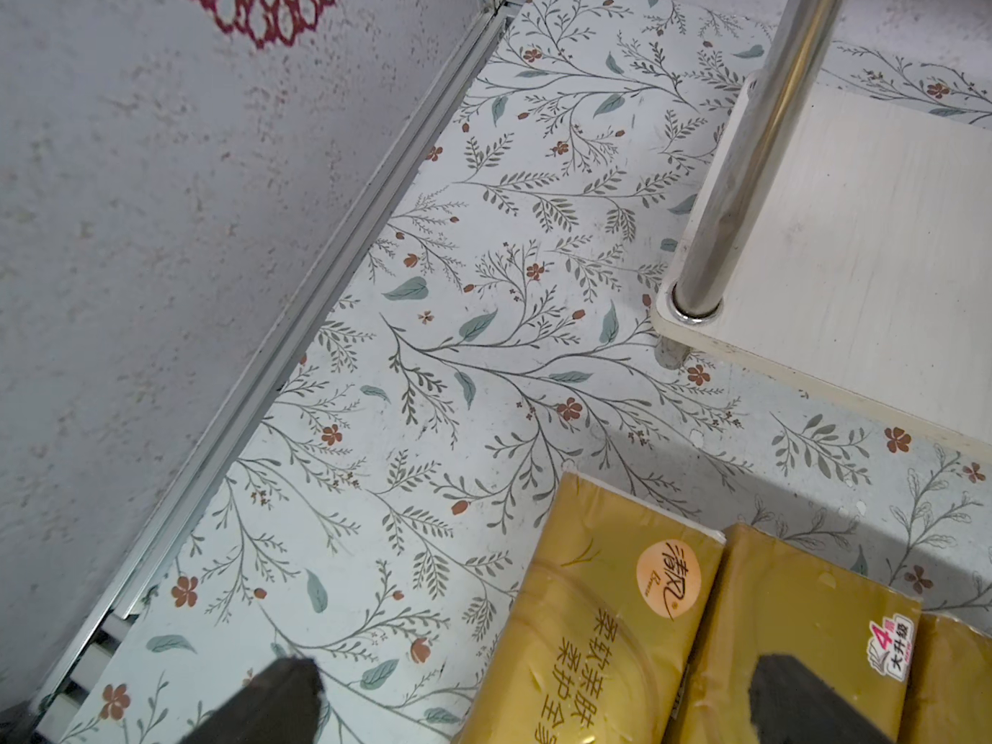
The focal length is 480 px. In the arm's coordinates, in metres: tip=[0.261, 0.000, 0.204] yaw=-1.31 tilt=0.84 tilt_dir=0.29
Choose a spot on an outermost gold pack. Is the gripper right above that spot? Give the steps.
Outermost gold pack: pixel (601, 625)
Going straight down, the gripper lands at: (560, 641)
Gap right in the image ≈ 0.018 m
Gap up in the image ≈ 0.006 m
Image right, in the arm's axes = (cos(yaw), sin(yaw)) = (cos(-1.31), sin(-1.31)) = (0.258, -0.966)
Image up, in the arm's axes = (-sin(yaw), cos(yaw)) = (0.966, 0.258)
Move = gap right × image right + gap up × image up = 0.018 × (0.258, -0.966) + 0.006 × (0.966, 0.258) = (0.010, -0.016) m
New position = tip + move = (0.261, 0.000) + (0.010, -0.016) = (0.271, -0.016) m
Length of the move = √(0.010² + (-0.016)²) = 0.019 m
Lined up (within 0.02 m)? 0.019 < 0.02, so yes
